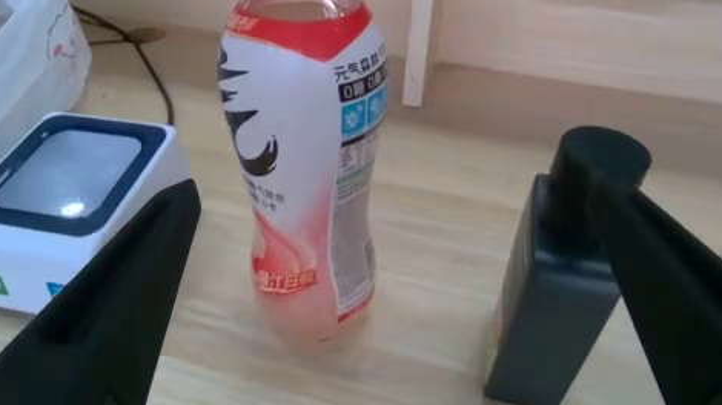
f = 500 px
The estimated depth of the surface at 582,373 from the camera is 0.275 m.
The distance between the camera and the pink bottle near 301,154 comes out to 0.186 m.
Between the surface at 37,45 and the surface at 185,404, the one closer to the camera is the surface at 185,404.
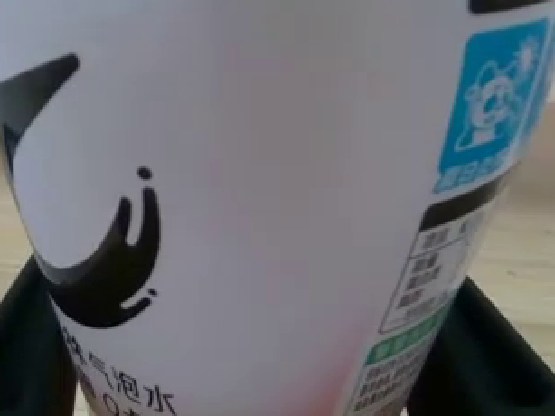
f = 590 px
The estimated depth of the surface at 116,387 from the camera is 0.078 m.
The distance between the camera and the surface at 548,270 comes out to 0.274 m.
Between the surface at 521,400 and the surface at 523,254, the one closer to the camera is the surface at 521,400.
